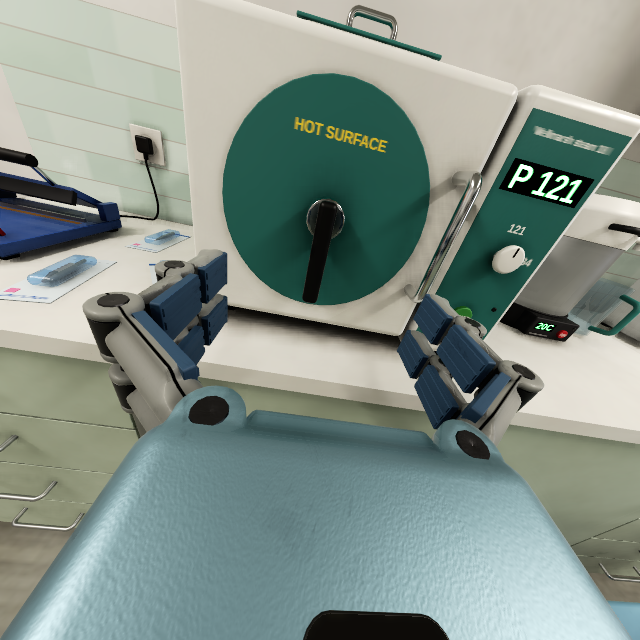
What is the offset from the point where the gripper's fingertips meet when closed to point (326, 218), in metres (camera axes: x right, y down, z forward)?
(0.005, -0.098, 0.092)

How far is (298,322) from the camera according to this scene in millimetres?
419

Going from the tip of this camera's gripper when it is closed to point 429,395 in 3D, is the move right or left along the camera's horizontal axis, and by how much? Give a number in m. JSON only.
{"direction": "right", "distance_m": 0.057}

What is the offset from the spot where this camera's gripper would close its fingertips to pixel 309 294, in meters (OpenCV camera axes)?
(-0.015, -0.024, 0.139)

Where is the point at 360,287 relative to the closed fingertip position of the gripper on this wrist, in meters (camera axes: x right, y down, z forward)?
(0.057, -0.039, 0.184)

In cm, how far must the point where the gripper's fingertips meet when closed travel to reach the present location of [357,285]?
19.4

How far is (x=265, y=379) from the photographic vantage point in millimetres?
313

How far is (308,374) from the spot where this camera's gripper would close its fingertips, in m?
0.188

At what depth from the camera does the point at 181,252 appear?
1.884 ft

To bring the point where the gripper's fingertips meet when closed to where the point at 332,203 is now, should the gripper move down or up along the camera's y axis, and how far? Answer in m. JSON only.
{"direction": "up", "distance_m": 0.112}

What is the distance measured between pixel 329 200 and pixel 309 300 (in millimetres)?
116

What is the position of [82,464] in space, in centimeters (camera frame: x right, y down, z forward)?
(-50.1, 30.5, 48.4)

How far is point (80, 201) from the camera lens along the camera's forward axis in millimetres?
532

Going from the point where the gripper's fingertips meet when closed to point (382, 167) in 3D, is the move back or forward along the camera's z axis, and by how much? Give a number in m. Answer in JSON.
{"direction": "forward", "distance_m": 0.107}

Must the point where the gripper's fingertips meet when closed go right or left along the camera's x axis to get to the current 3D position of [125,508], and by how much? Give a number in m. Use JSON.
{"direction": "left", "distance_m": 0.029}

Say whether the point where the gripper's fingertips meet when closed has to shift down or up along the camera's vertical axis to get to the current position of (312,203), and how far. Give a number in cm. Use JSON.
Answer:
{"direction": "up", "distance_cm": 12.1}

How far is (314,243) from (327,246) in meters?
0.015

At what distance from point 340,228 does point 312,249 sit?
0.132 ft

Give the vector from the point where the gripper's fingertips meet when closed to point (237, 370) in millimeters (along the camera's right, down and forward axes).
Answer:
(-111, 75, 156)

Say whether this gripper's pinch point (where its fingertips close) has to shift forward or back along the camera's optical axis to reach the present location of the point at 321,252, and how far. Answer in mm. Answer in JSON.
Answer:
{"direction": "forward", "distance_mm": 111}
